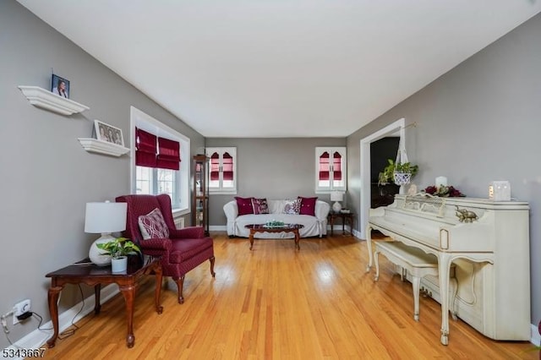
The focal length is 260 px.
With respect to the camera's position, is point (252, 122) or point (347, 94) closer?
point (347, 94)

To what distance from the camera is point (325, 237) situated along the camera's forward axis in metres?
5.83

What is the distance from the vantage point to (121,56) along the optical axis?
2.51m

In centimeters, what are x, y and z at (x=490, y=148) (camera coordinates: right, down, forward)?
(198, -28, 233)

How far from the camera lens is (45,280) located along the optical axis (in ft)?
6.54

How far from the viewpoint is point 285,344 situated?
75.3 inches

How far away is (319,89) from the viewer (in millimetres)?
3346

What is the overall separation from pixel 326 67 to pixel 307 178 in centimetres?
421

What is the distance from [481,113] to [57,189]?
3.79 m

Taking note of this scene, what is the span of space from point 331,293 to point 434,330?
969mm

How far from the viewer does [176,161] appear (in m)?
4.92

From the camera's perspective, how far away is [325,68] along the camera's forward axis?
2.77 m

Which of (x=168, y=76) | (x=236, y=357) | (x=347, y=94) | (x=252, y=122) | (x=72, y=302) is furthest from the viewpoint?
(x=252, y=122)

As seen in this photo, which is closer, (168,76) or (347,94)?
(168,76)

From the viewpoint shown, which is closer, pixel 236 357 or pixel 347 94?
pixel 236 357

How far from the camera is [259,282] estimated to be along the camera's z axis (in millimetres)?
3137

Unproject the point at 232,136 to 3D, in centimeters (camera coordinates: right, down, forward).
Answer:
(-97, -110, 654)

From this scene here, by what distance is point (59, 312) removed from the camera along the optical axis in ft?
6.91

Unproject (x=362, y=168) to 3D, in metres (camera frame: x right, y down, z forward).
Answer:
(1.94, -0.24, 5.50)

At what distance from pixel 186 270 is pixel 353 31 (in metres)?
2.73

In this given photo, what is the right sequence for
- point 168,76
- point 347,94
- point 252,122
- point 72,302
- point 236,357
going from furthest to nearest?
point 252,122 > point 347,94 > point 168,76 > point 72,302 > point 236,357

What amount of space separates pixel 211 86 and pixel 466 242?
3.03 metres

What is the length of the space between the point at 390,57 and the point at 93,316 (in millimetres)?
3686
